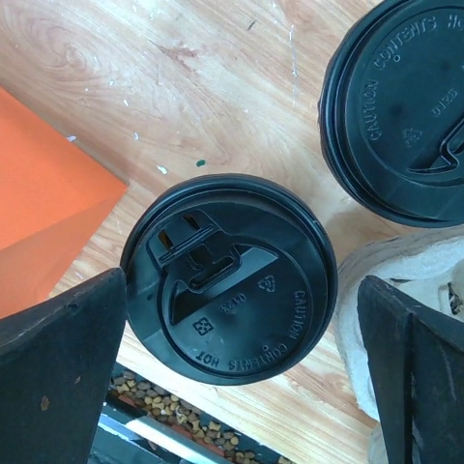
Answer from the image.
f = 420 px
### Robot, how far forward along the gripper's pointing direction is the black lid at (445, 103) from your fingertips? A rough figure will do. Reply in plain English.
For the fingertips to be even with the black lid at (445, 103), the arm must advance 5 centimeters.

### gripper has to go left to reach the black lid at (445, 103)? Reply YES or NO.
NO.

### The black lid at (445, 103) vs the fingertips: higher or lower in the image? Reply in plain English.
The black lid at (445, 103) is higher in the image.

